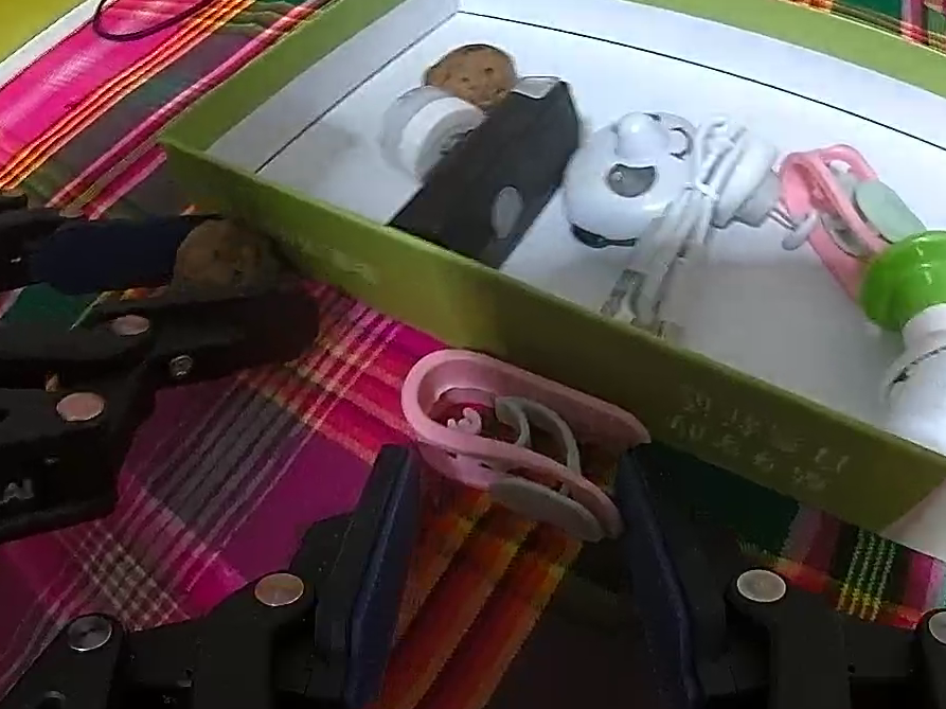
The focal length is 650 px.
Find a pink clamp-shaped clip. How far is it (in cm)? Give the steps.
Location: (524, 480)
Endpoints: (495, 500), (543, 378)
Span in the image = sqrt((543 - 495)^2 + (500 - 378)^2) = 131 px
Actual span: about 2.5 cm
Depth = focal length * actual span / span in the image = 650 * 2.5 / 131 = 12.4 cm
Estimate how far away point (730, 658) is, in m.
0.068
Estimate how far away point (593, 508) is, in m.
0.114
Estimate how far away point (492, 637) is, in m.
0.111
